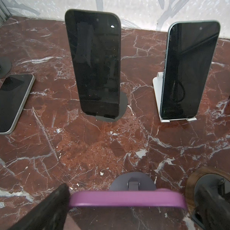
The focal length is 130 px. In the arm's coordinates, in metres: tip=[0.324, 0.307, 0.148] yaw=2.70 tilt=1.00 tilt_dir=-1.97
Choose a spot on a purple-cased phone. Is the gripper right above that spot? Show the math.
Purple-cased phone: pixel (127, 200)
Going straight down, the gripper lands at: (129, 190)
Gap right in the image: about 0.000 m
Gap up in the image: about -0.005 m
Image right, in the arm's axes = (cos(yaw), sin(yaw)) = (cos(2.70), sin(2.70)) = (-0.904, 0.427)
Image up, in the arm's axes = (-sin(yaw), cos(yaw)) = (-0.427, -0.904)
Move = gap right * image right + gap up * image up = 0.000 * (-0.904, 0.427) + (-0.005) * (-0.427, -0.904) = (0.002, 0.005) m
Goal = tip + move = (0.324, 0.307) + (0.002, 0.005) = (0.326, 0.312) m
Distance to move = sqrt(0.002^2 + 0.005^2) = 0.005 m
Lined up (within 0.02 m)? 0.005 < 0.02, so yes
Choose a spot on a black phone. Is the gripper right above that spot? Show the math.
Black phone: pixel (95, 64)
Going straight down, the gripper lands at: (129, 190)
Gap right in the image: about -0.050 m
Gap up in the image: about 0.152 m
Image right, in the arm's axes = (cos(yaw), sin(yaw)) = (cos(2.70), sin(2.70)) = (-0.904, 0.427)
Image up, in the arm's axes = (-sin(yaw), cos(yaw)) = (-0.427, -0.904)
Move = gap right * image right + gap up * image up = -0.050 * (-0.904, 0.427) + 0.152 * (-0.427, -0.904) = (-0.020, -0.159) m
Goal = tip + move = (0.324, 0.307) + (-0.020, -0.159) = (0.304, 0.148) m
Distance to move = sqrt((-0.020)^2 + (-0.159)^2) = 0.160 m
Lined up (within 0.02 m)? 0.160 >= 0.02, so no
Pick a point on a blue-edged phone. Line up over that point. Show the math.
Blue-edged phone: pixel (189, 67)
Going straight down, the gripper lands at: (129, 190)
Gap right in the image: about 0.090 m
Gap up in the image: about 0.156 m
Image right, in the arm's axes = (cos(yaw), sin(yaw)) = (cos(2.70), sin(2.70)) = (-0.904, 0.427)
Image up, in the arm's axes = (-sin(yaw), cos(yaw)) = (-0.427, -0.904)
Move = gap right * image right + gap up * image up = 0.090 * (-0.904, 0.427) + 0.156 * (-0.427, -0.904) = (-0.148, -0.103) m
Goal = tip + move = (0.324, 0.307) + (-0.148, -0.103) = (0.176, 0.204) m
Distance to move = sqrt((-0.148)^2 + (-0.103)^2) = 0.180 m
Already lined up (within 0.02 m)? 0.180 >= 0.02, so no
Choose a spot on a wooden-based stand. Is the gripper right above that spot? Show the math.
Wooden-based stand: pixel (190, 179)
Going straight down, the gripper lands at: (129, 190)
Gap right in the image: about 0.091 m
Gap up in the image: about 0.019 m
Image right, in the arm's axes = (cos(yaw), sin(yaw)) = (cos(2.70), sin(2.70)) = (-0.904, 0.427)
Image up, in the arm's axes = (-sin(yaw), cos(yaw)) = (-0.427, -0.904)
Move = gap right * image right + gap up * image up = 0.091 * (-0.904, 0.427) + 0.019 * (-0.427, -0.904) = (-0.090, 0.022) m
Goal = tip + move = (0.324, 0.307) + (-0.090, 0.022) = (0.234, 0.329) m
Distance to move = sqrt((-0.090)^2 + 0.022^2) = 0.093 m
Lined up (within 0.02 m)? 0.093 >= 0.02, so no
